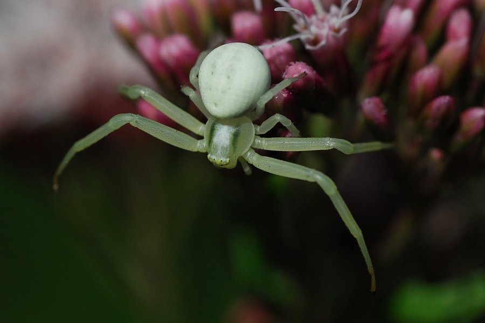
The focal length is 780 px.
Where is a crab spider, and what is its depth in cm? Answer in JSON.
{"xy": [233, 123], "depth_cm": 6.0}
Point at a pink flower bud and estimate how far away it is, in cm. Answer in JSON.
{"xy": [153, 57], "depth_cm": 6.8}
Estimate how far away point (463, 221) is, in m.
0.082
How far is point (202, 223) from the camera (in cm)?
7.9
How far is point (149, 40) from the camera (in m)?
0.069
